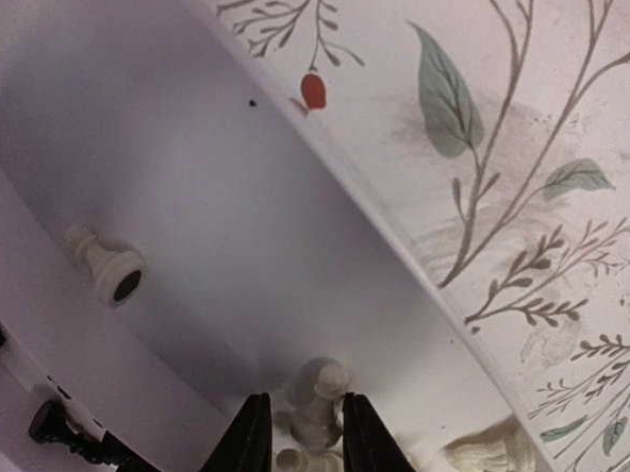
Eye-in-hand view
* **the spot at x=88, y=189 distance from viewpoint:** 82 mm
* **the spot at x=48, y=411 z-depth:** 104 mm
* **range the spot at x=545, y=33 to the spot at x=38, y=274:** 145 mm
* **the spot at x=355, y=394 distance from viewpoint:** 91 mm
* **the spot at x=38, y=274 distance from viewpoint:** 78 mm
